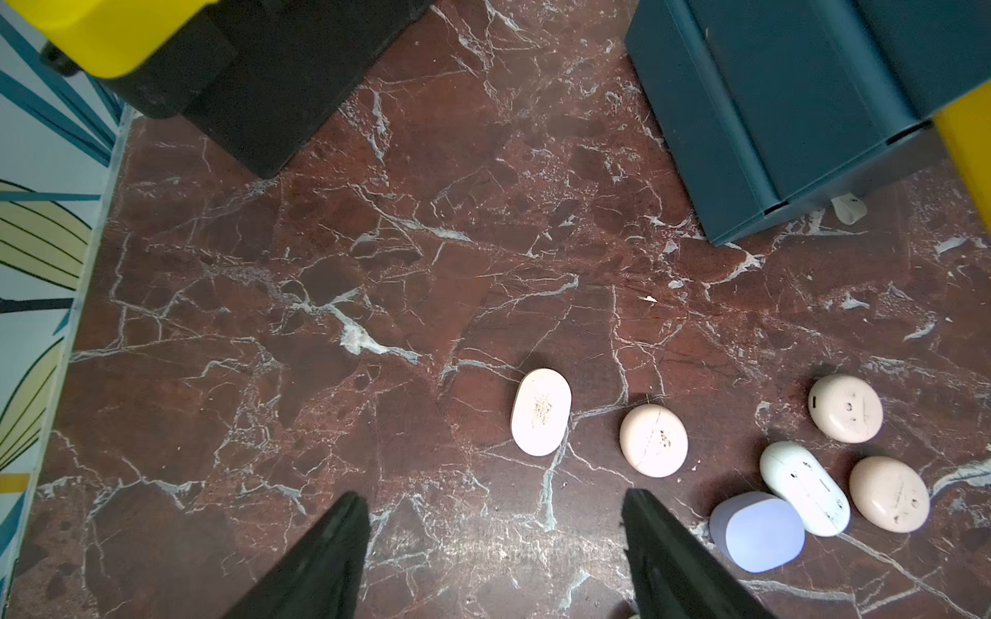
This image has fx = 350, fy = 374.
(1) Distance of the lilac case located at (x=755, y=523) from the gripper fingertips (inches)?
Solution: 10.2 inches away.
